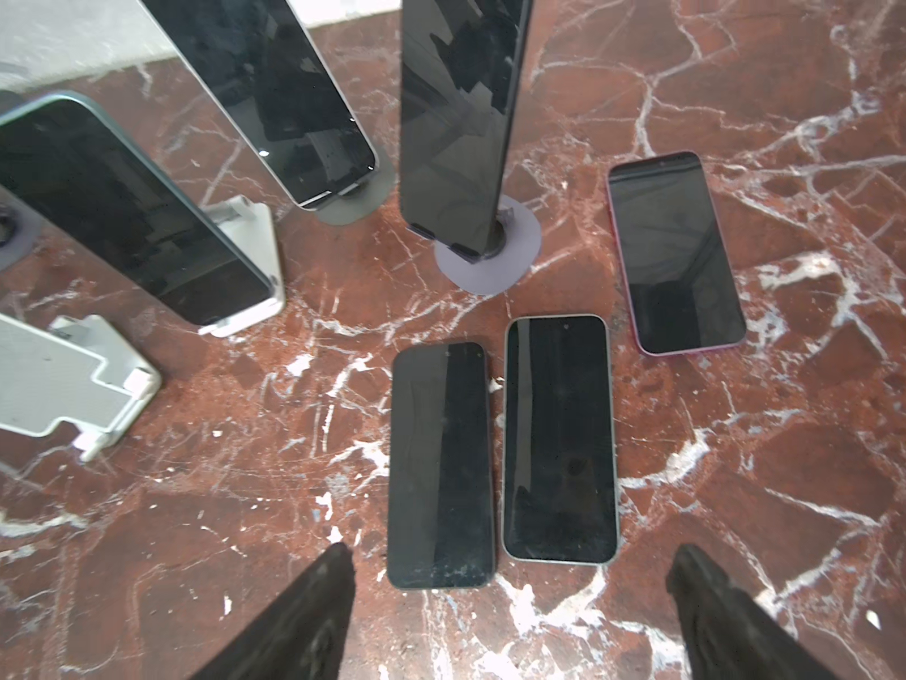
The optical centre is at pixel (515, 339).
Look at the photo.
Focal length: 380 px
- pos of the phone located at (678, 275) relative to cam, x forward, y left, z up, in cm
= (27.0, -12.0, 4.5)
